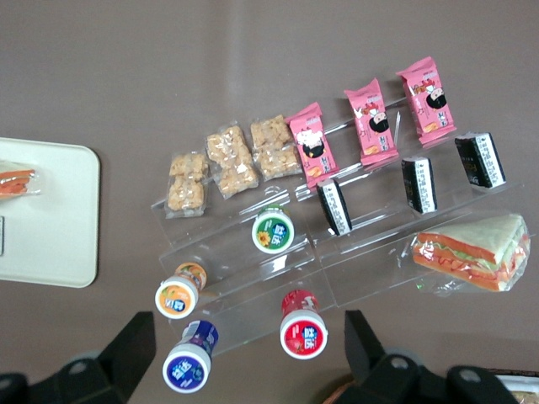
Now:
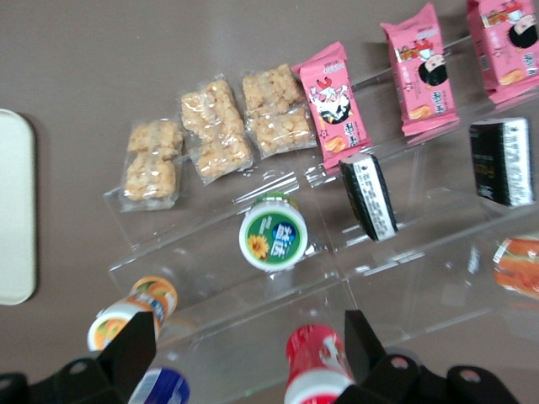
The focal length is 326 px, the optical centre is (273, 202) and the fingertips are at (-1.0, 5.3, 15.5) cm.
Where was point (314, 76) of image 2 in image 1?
[300, 126]
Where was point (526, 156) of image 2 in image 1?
[430, 182]
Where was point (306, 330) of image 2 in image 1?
[294, 292]
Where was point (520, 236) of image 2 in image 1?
[425, 231]
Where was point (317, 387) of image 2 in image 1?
[299, 317]
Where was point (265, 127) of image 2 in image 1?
[267, 159]
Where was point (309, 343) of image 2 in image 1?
[295, 299]
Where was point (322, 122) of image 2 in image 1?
[305, 156]
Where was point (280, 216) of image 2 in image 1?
[277, 219]
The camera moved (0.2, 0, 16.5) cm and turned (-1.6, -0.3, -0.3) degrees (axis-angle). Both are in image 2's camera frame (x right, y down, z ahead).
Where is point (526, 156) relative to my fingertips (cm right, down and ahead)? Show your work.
In image 1: (430, 182)
Lens distortion: small
With the camera's turn undone = (430, 182) rotated by (1.6, 0.3, 0.3) degrees = (433, 174)
Disparity in x = 433 - 526 = -93 px
Pixels from centre = 433 - 273 = 160 px
Depth = (focal length * move right - pixels from centre * move ahead) / disparity = (326 * 0.2 - 160 * 16.5) / (-93) = (65.2 - 2640) / (-93) = -2574.8 / (-93) = 27.7 cm
Right of the camera: about 21.9 cm
Down from the camera: about -3.9 cm
From the fingertips = (right, down, depth) - fingertips = (21.9, -3.9, 27.7) - (-1.0, 5.3, 15.5) = (22.9, -9.2, 12.2) cm
Between the fingers? no
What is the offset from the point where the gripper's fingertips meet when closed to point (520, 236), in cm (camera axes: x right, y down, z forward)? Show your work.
In image 1: (425, 231)
Lens distortion: small
With the camera's turn undone = (425, 231) rotated by (1.6, 0.3, 0.3) degrees = (427, 223)
Disparity in x = 427 - 520 = -93 px
Pixels from centre = 427 - 273 = 154 px
Depth = (focal length * move right - pixels from centre * move ahead) / disparity = (326 * 0.2 - 154 * 16.5) / (-93) = (65.2 - 2541) / (-93) = -2475.8 / (-93) = 26.6 cm
Right of the camera: about 20.4 cm
Down from the camera: about 2.8 cm
From the fingertips = (right, down, depth) - fingertips = (20.4, 2.8, 26.6) - (-1.0, 5.3, 15.5) = (21.4, -2.5, 11.1) cm
Between the fingers? no
